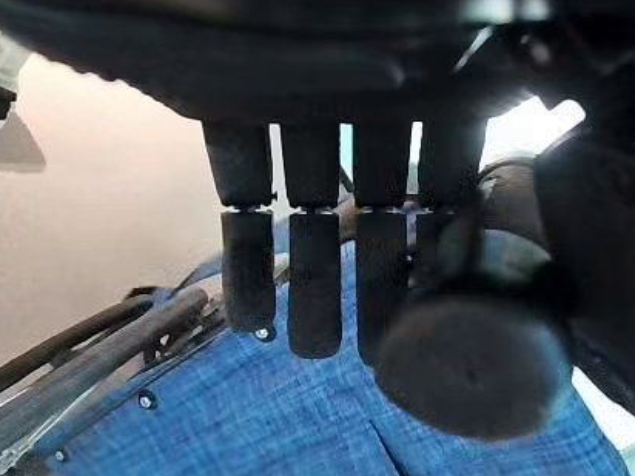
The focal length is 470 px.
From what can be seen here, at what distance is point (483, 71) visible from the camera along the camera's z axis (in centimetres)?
6.1

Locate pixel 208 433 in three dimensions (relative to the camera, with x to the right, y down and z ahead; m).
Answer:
(-0.072, 0.130, 0.307)

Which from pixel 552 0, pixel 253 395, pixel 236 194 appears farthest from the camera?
pixel 253 395

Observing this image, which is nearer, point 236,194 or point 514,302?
point 514,302

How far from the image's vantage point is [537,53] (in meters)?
0.055

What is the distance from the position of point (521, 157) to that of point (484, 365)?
0.189ft

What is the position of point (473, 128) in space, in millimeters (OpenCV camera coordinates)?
(30, -21, 90)

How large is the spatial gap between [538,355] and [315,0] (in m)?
0.047

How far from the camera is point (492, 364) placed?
0.189ft

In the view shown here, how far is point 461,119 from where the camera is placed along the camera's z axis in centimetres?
7.4

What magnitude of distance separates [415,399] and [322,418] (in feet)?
0.769

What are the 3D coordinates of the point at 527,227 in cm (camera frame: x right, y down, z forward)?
(3.2, -0.2, 6.9)

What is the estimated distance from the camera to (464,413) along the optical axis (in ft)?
0.199

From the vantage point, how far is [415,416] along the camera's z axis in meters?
0.065

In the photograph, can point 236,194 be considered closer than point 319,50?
No

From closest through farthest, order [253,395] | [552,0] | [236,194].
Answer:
[552,0] < [236,194] < [253,395]

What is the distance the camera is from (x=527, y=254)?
6.3cm

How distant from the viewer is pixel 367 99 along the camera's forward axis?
71 millimetres

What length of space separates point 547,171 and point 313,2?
0.032m

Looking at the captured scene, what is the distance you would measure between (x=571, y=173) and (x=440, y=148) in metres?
0.045

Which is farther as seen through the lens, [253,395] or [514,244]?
[253,395]

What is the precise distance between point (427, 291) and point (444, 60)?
0.029 metres

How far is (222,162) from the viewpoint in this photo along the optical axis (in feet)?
0.355
